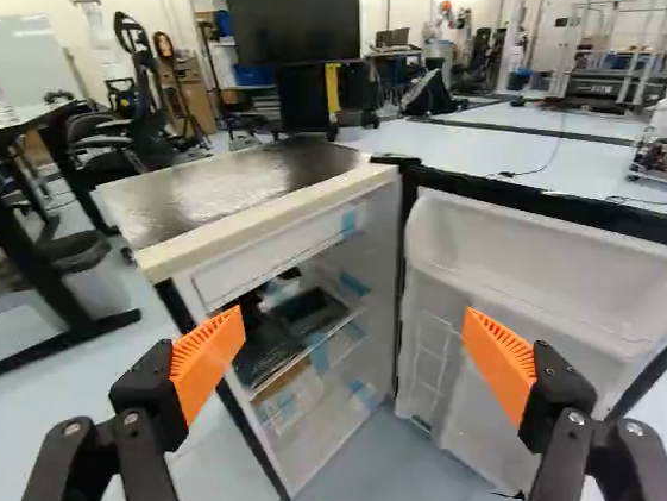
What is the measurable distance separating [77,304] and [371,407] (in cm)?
124.7

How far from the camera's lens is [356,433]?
870 millimetres

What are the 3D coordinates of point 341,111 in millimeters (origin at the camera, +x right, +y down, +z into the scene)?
(131, -2048, 4192)

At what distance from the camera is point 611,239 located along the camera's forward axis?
340 mm

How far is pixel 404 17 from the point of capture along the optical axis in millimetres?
6101

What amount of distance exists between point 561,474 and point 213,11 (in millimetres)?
4949

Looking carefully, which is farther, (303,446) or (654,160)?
(654,160)

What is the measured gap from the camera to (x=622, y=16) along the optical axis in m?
4.392

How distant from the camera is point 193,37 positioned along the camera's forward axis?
14.394ft

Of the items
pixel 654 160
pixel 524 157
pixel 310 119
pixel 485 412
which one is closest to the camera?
pixel 485 412

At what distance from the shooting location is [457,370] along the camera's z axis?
0.605m

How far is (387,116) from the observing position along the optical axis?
195.72 inches

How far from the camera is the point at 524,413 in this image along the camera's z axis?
0.112 metres

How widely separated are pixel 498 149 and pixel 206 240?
12.167 ft

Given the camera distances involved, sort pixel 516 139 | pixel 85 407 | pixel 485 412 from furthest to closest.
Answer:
pixel 516 139
pixel 85 407
pixel 485 412

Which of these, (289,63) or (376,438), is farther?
(289,63)

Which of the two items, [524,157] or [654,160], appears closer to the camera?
[654,160]

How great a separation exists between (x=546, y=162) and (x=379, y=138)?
2046 millimetres

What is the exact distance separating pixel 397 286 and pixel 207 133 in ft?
16.214

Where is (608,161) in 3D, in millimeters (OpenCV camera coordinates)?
(2775, -903, 2627)

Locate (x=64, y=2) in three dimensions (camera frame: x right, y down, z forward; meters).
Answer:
(-3.171, -2.921, 3.408)

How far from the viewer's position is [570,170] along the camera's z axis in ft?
8.205

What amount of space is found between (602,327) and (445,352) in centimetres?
29.0
